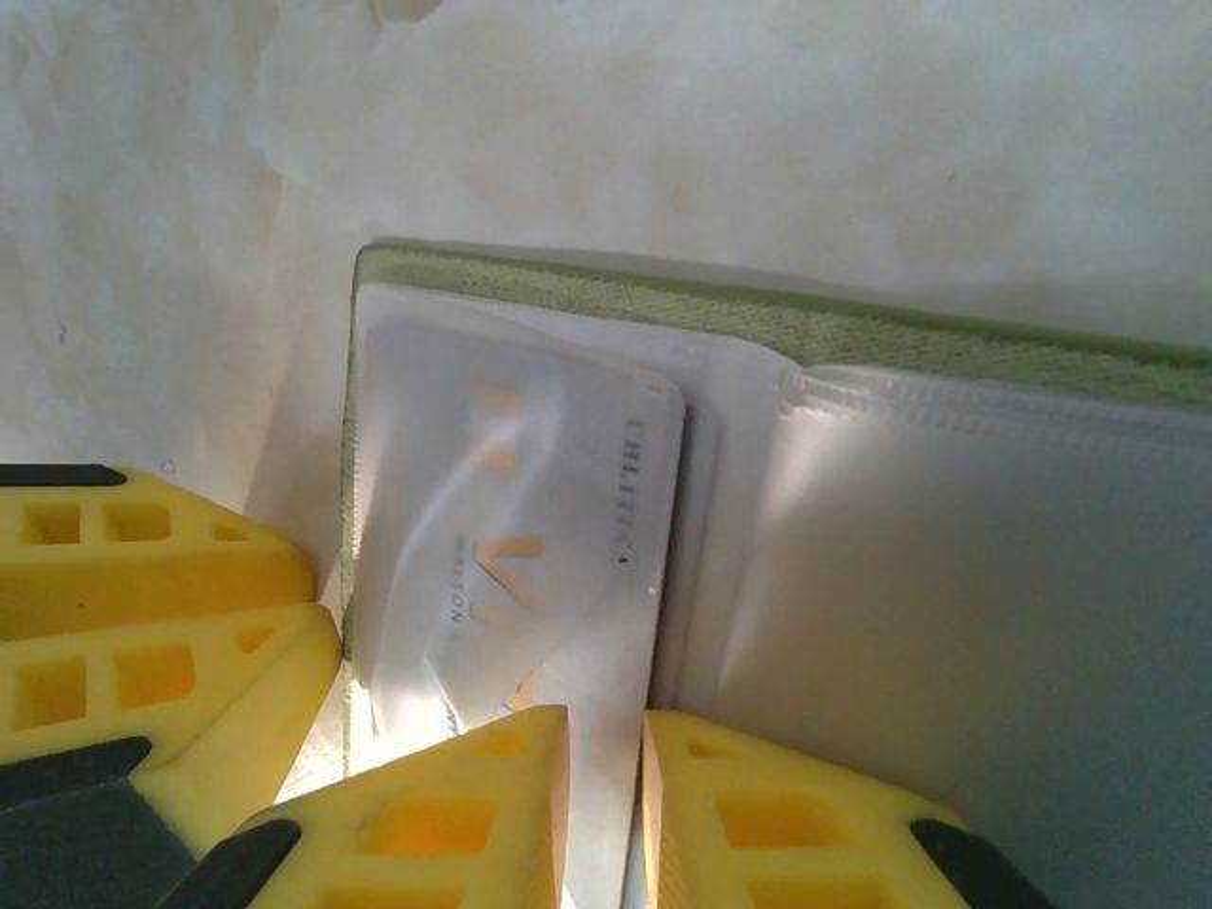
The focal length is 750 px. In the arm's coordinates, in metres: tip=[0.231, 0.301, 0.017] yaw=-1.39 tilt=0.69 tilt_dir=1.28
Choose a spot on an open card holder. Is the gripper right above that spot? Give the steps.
Open card holder: at (758, 313)
Spot straight below the gripper: (611, 744)
Gap right in the picture ≈ 0.016 m
Gap up in the picture ≈ 0.052 m
Picture right, in the arm's axes = (cos(yaw), sin(yaw)) = (cos(-1.39), sin(-1.39)) = (0.180, -0.984)
Picture up, in the arm's axes = (-sin(yaw), cos(yaw)) = (0.984, 0.180)
Move = gap right * picture right + gap up * picture up = 0.016 * (0.180, -0.984) + 0.052 * (0.984, 0.180) = (0.054, -0.006) m
Target = tip + move = (0.231, 0.301) + (0.054, -0.006) = (0.285, 0.295) m
Distance to move = sqrt(0.054^2 + (-0.006)^2) = 0.054 m
Lined up (within 0.02 m)? 0.054 >= 0.02, so no
